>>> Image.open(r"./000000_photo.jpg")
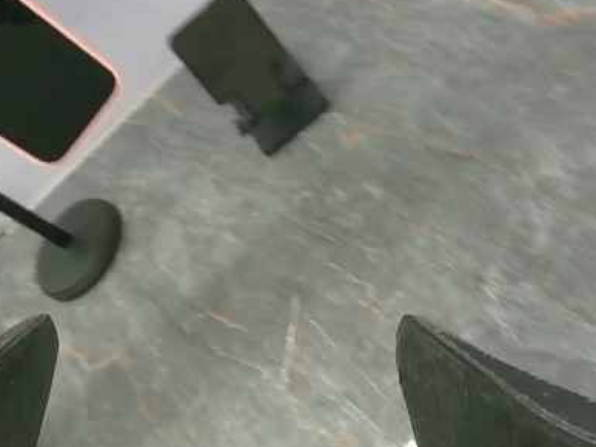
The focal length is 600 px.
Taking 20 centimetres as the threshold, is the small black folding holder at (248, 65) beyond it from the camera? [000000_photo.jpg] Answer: Yes.
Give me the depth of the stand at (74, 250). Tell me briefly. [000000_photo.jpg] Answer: Depth: 58 centimetres.
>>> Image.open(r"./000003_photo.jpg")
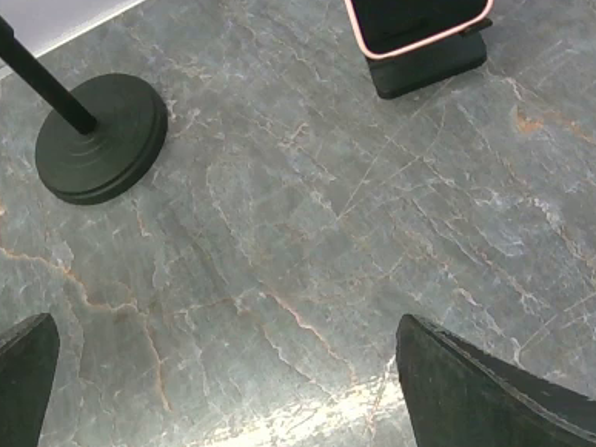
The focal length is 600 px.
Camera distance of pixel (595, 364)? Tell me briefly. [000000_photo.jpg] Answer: Its depth is about 32 centimetres.
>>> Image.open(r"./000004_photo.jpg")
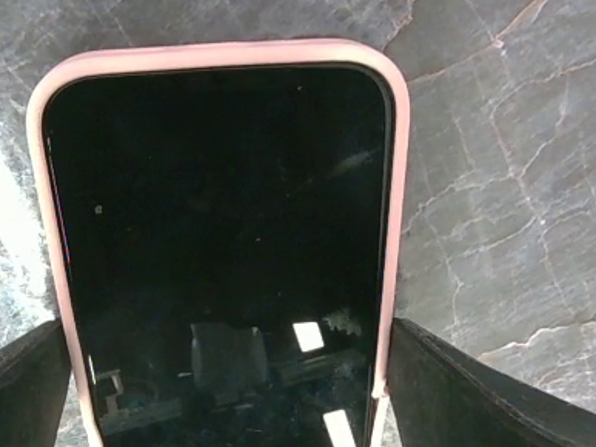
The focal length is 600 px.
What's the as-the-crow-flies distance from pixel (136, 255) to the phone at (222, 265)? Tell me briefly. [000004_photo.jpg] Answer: roughly 2 centimetres
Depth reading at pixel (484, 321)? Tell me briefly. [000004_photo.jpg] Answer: The camera is 16 centimetres from pixel (484, 321).
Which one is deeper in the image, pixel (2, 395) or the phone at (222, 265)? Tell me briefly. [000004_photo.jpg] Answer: The phone at (222, 265) is the farther one.
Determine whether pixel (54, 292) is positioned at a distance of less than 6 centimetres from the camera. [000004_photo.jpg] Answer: No.
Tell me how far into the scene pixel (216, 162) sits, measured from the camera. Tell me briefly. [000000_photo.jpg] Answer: It's roughly 56 centimetres from the lens.
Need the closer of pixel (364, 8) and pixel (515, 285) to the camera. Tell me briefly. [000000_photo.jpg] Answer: Pixel (515, 285) is the nearer one.
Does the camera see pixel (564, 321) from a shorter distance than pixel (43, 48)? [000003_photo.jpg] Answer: Yes.
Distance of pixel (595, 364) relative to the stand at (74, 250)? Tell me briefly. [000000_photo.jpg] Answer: Best guess: 45 centimetres.
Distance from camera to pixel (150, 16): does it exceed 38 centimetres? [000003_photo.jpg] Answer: Yes.
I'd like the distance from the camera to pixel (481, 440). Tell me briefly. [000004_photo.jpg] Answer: About 9 centimetres.
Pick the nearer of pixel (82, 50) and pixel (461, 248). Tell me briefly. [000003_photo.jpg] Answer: I'd say pixel (461, 248).
